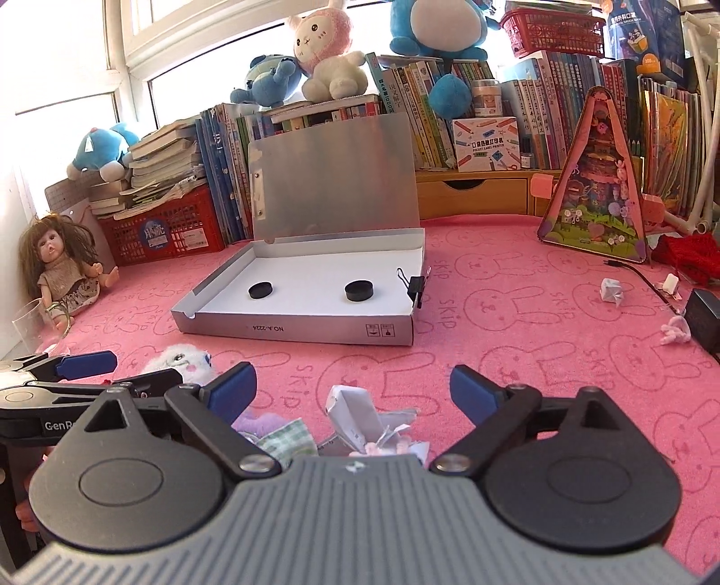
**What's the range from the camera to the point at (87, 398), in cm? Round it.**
13 centimeters

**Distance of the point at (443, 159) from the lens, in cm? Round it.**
61 centimeters

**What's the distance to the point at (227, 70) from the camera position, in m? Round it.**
0.72 meters

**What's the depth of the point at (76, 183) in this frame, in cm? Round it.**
62 centimeters

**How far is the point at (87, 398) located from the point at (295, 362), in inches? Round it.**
8 inches

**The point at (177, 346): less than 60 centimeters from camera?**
yep

